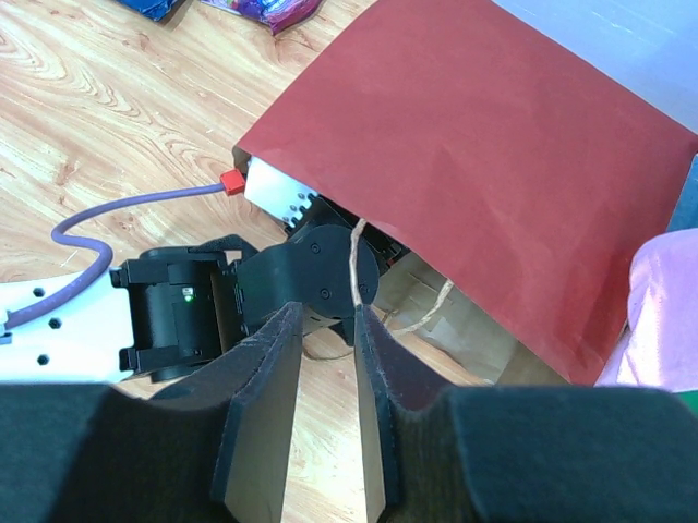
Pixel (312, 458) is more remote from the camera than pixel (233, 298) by 12.7cm.
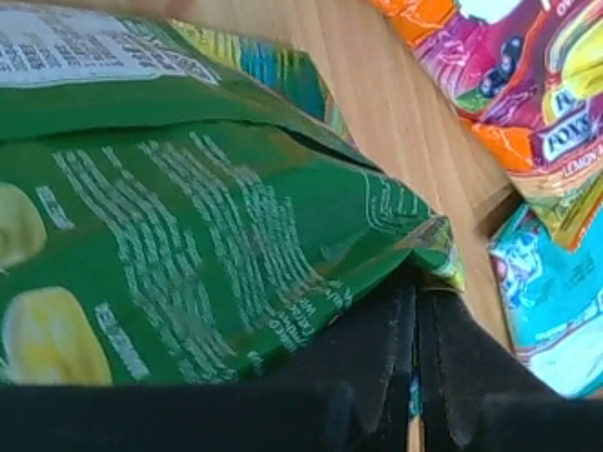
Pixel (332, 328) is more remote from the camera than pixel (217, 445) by 6.6cm.
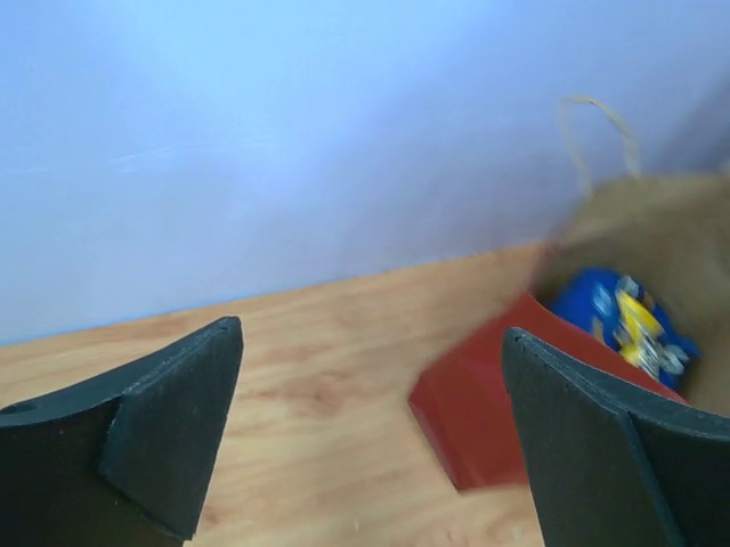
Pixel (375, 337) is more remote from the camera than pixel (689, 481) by 50.8cm.
